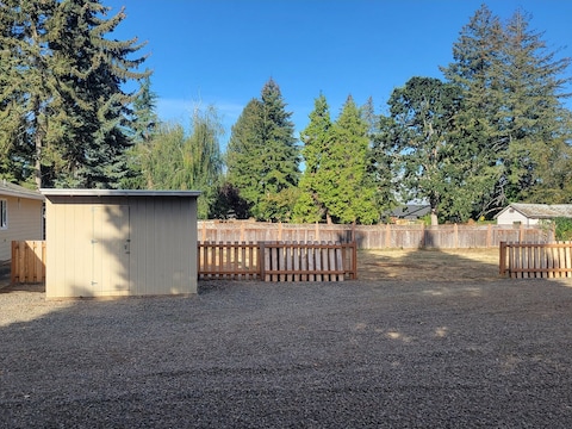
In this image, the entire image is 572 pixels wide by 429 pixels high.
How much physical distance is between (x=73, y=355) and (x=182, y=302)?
3202 mm

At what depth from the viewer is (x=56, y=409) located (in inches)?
128

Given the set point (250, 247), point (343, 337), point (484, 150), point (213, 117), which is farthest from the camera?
point (484, 150)

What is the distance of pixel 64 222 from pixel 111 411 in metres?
5.54

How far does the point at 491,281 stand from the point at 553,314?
3865 millimetres

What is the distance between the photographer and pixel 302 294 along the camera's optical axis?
28.6 feet

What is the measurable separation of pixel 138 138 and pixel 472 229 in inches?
841

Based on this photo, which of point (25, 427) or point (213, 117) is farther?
point (213, 117)

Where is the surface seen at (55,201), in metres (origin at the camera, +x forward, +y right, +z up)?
(7.67, -4.50, 0.24)

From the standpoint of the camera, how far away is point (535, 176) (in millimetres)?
36154

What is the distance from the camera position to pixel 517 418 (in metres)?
3.36

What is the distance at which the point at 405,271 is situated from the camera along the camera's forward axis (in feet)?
44.0

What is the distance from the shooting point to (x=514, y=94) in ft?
118

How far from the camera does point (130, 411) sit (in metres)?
3.25

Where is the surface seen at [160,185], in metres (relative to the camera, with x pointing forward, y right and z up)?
(25.87, -8.15, 1.89)

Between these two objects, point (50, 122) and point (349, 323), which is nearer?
point (349, 323)

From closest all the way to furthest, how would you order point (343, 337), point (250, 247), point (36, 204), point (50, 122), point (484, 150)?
point (343, 337) < point (250, 247) < point (36, 204) < point (50, 122) < point (484, 150)

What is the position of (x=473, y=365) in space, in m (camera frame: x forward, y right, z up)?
(4.58, 2.03, -1.64)

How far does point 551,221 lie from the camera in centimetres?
2552

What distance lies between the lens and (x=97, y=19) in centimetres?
2285

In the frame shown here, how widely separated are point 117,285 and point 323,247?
5.13m

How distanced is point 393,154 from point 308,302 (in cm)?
2543

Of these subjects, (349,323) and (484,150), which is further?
(484,150)
